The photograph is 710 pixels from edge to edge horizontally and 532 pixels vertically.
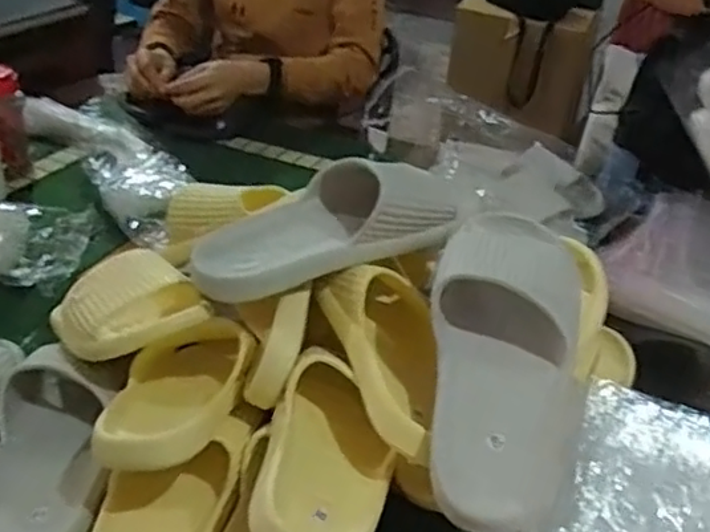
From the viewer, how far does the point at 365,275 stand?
1.982 feet

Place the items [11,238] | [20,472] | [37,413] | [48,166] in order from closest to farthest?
[20,472] → [37,413] → [11,238] → [48,166]

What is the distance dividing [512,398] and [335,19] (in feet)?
2.956

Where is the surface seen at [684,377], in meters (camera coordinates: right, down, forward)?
(0.300, 0.101, 0.660)

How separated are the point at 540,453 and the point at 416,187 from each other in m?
0.306

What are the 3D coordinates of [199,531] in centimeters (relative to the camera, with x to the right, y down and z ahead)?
(-10.9, 19.1, 54.9)

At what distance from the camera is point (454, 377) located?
0.515m

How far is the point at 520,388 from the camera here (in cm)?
50.7

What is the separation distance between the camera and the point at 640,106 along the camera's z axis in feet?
3.533

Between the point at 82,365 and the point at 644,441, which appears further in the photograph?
the point at 82,365

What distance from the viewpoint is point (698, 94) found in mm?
840

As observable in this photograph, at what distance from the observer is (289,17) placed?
1289 mm

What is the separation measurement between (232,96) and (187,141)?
94 mm

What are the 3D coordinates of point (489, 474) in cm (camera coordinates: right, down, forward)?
(9.1, 13.8, 49.3)

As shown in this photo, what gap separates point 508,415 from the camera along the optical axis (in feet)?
1.650

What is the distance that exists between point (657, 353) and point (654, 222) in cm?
31.5

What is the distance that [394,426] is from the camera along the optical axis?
20.53 inches

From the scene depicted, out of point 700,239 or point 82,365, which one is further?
point 700,239

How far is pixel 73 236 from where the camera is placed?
849 millimetres

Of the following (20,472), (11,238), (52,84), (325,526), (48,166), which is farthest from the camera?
(52,84)

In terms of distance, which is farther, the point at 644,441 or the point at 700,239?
the point at 700,239

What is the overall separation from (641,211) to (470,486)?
0.623 m

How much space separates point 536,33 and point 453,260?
1.856m
